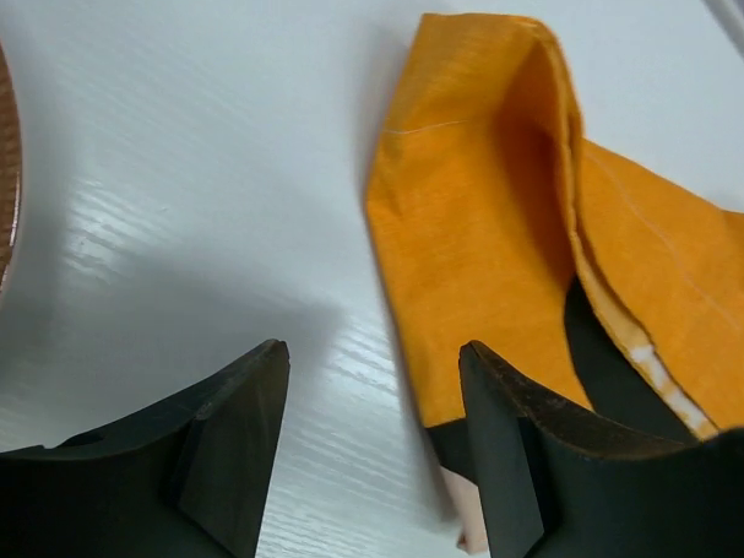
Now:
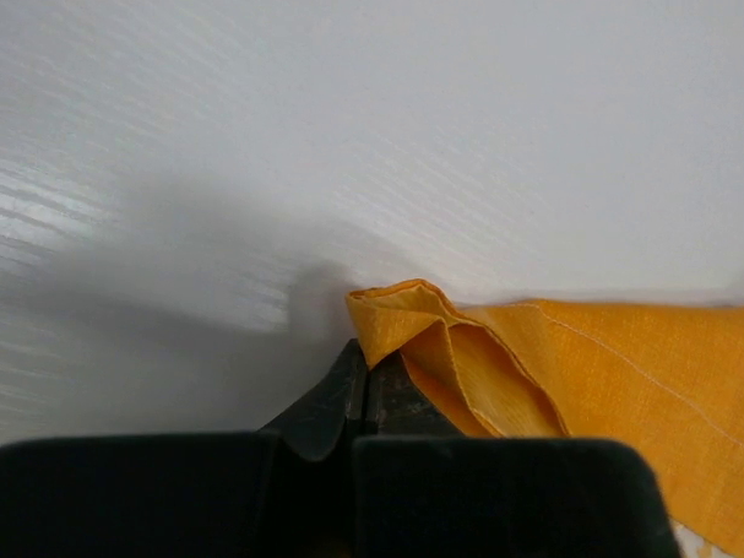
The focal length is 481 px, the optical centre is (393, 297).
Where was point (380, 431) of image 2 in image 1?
on the gripper
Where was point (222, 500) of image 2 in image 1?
on the gripper
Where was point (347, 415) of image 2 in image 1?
on the gripper
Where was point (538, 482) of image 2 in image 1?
on the gripper
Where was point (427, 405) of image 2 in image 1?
on the gripper
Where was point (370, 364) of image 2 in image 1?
on the gripper
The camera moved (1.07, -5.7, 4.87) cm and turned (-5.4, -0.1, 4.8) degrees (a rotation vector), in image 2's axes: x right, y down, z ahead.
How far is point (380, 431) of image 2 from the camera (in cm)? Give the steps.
Same point in image 1: it moves with the camera, so can't triangulate
Depth by eye ≈ 7.9 cm
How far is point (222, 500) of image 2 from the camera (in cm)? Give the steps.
Same point in image 1: it moves with the camera, so can't triangulate
Depth by eye ≈ 3.2 cm
